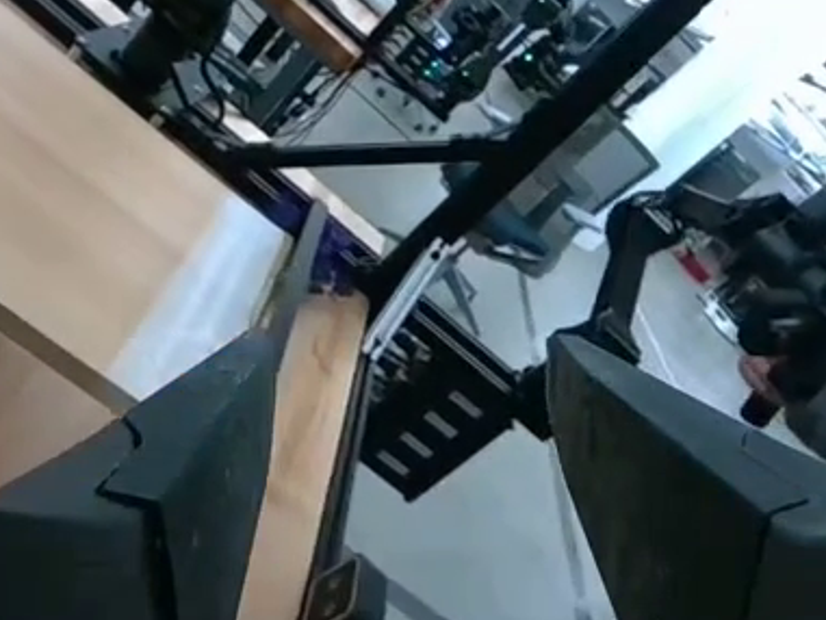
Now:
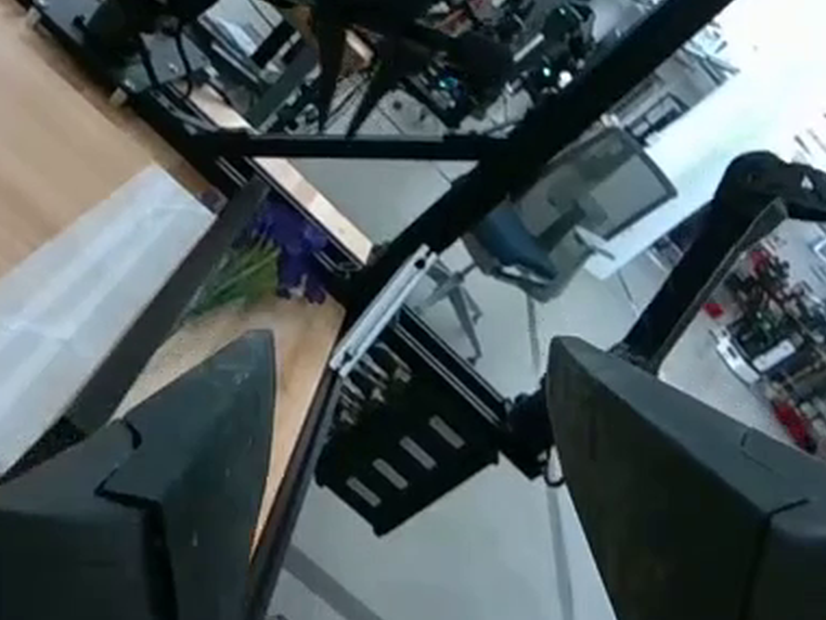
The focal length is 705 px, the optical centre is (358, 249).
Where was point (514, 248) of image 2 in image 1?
[507, 229]
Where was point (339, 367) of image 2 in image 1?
[370, 352]
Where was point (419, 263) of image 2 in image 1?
[434, 254]
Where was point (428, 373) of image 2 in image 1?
[446, 352]
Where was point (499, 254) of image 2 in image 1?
[492, 235]
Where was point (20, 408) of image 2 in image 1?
hidden
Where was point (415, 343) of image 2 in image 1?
[433, 326]
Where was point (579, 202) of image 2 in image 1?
[565, 179]
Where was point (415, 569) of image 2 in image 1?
[430, 539]
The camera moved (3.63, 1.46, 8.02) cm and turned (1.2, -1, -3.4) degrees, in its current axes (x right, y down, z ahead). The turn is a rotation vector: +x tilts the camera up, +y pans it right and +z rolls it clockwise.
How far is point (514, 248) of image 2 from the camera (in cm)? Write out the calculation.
Match in image 1: (507, 229)
Lens distortion: small
With the camera's turn undone = (507, 229) rotated by (-1.2, 1, 3.4) degrees = (520, 253)
Disparity in x = 520 - 514 = 6 px, too small to triangulate
Depth by eye ≈ 294.6 cm
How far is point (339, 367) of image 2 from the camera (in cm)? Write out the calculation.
Match in image 1: (370, 352)
Lens distortion: small
With the camera's turn undone = (370, 352) rotated by (-1.2, 1, 3.4) degrees = (376, 368)
Disparity in x = 376 - 339 = 37 px
Pixels from centre = 376 - 358 = 18 px
Depth = (focal length * move right - pixels from centre * move ahead) / disparity = (705 * 3.63 - 18 * 8.02) / 37 = (2559.15 - 144.36) / 37 = 2414.79 / 37 = 65.3 cm
